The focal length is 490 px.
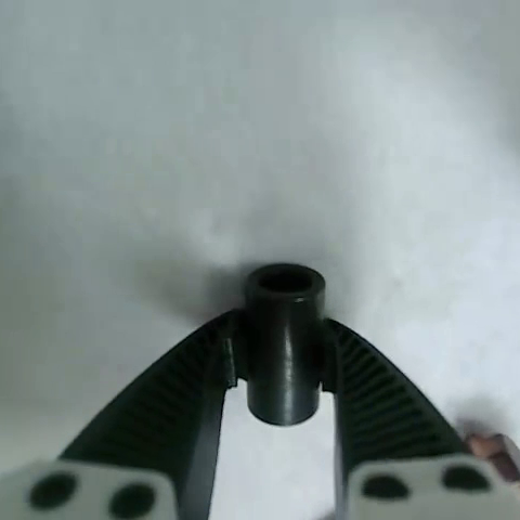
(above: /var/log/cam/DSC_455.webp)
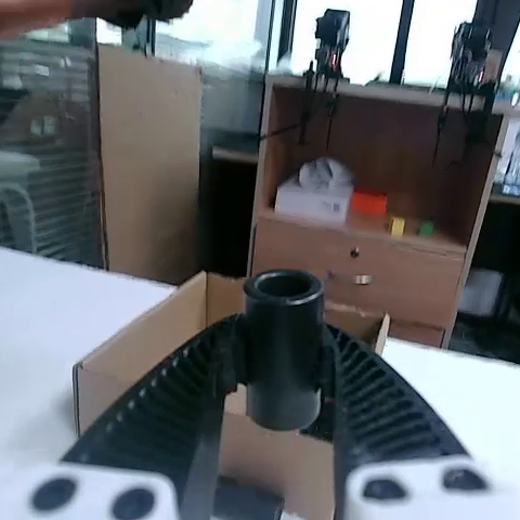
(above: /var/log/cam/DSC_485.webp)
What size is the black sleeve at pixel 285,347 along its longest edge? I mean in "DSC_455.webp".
4.6 cm

